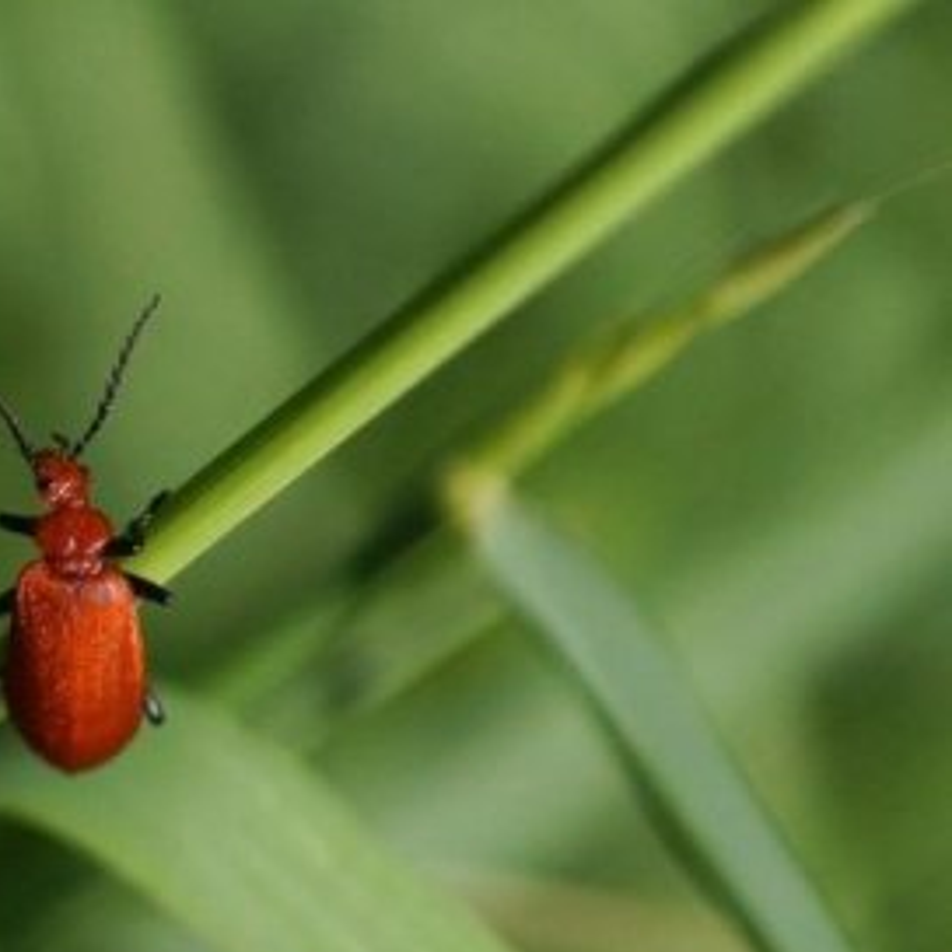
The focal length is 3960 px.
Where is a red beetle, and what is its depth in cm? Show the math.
Pixel: (75, 603)
Opposite edges: (78, 771), (148, 302)
Apparent size = √((148 - 78)² + (771 - 302)²) = 474 px
Physical size ≈ 1.7 cm
Depth = focal length × physical size / apparent size = 3960 × 1.7 / 474 = 14.2 cm
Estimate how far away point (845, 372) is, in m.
0.18
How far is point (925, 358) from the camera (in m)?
0.18
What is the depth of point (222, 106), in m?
0.17
